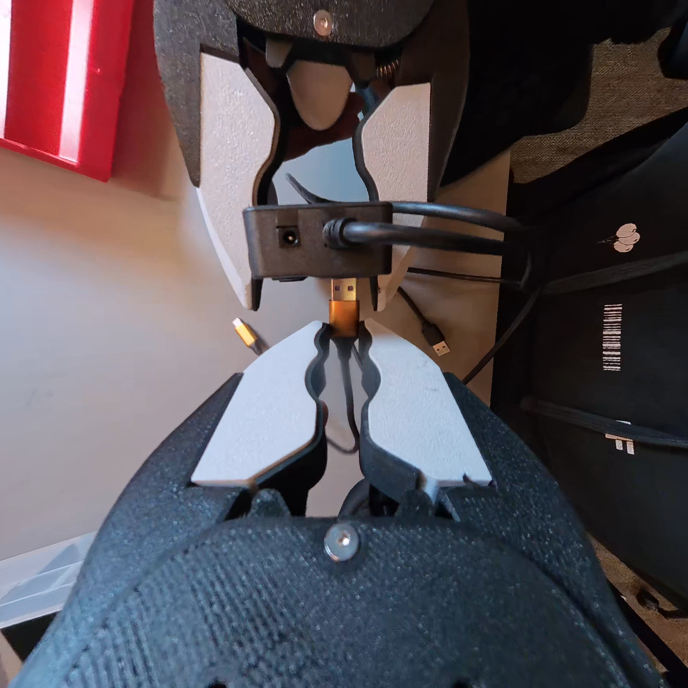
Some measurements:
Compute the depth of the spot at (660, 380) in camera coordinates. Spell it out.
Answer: one hundred eighty-eight millimetres
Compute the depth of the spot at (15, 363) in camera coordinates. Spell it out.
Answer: two hundred seventy millimetres
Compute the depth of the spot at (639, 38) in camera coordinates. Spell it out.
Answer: two hundred seventeen millimetres
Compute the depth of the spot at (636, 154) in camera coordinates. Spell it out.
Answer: two hundred forty-nine millimetres
